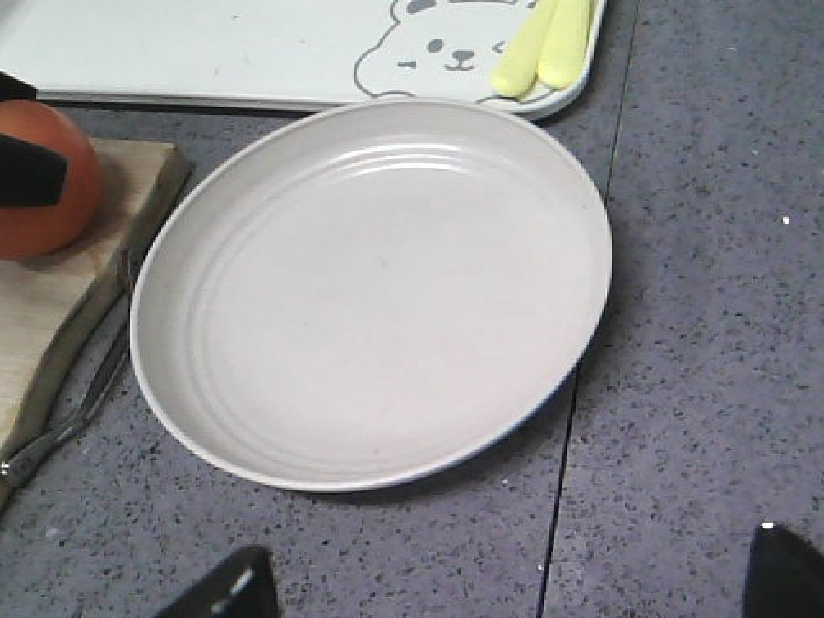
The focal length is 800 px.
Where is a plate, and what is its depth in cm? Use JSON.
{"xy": [375, 288], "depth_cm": 34.7}
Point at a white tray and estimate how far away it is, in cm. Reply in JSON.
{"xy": [204, 53], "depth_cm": 45.4}
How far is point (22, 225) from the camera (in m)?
0.341
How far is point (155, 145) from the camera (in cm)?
39.8
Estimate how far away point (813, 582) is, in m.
0.095
